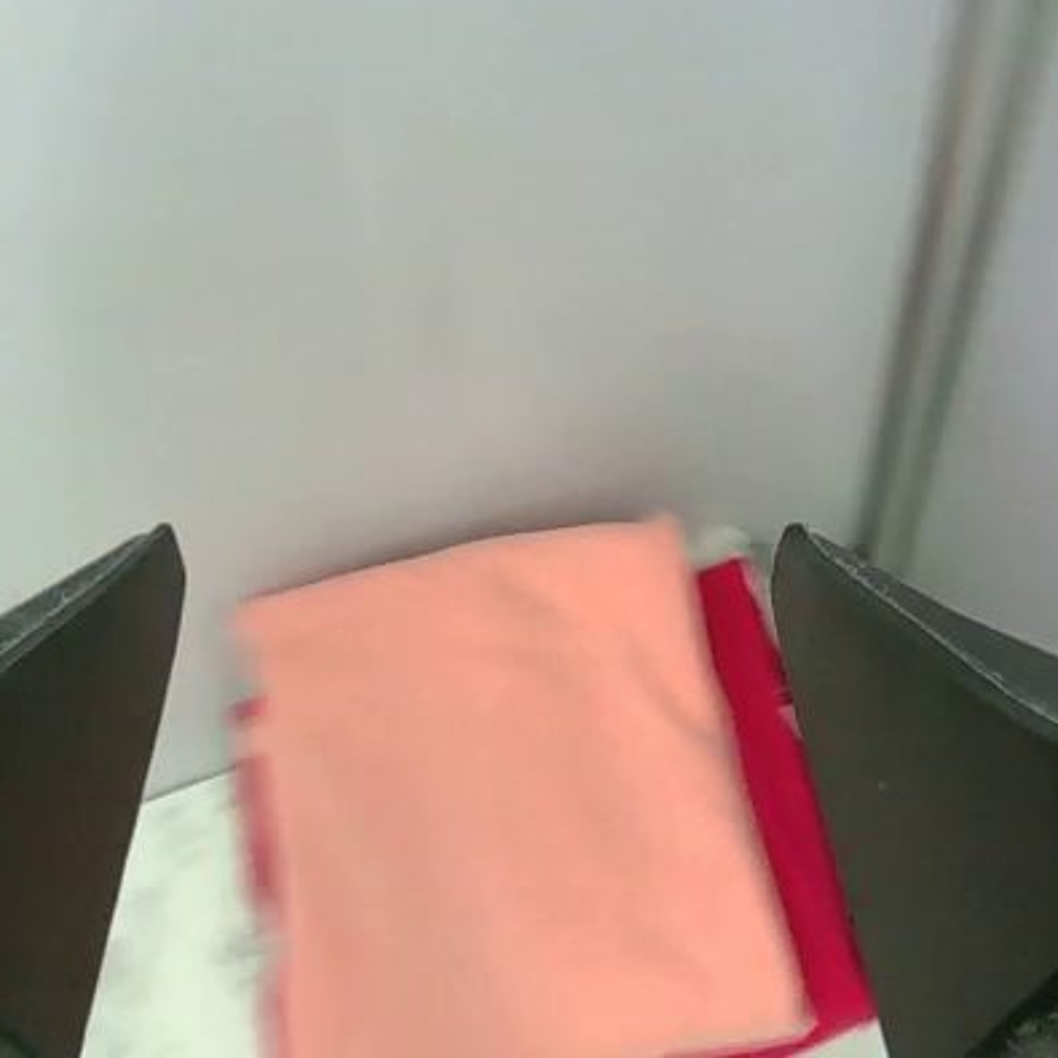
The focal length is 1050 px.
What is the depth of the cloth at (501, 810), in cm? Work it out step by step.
Physical size ≈ 21.1 cm
Edges: (269, 842), (736, 778)
Size in the image = √((736 − 269)² + (842 − 778)²) = 471 px
Depth = focal length × physical size ÷ size in the image = 1050 × 21.1 ÷ 471 = 47.0 cm
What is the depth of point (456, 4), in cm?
32.2
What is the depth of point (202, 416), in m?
0.412
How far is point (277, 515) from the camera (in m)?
0.470
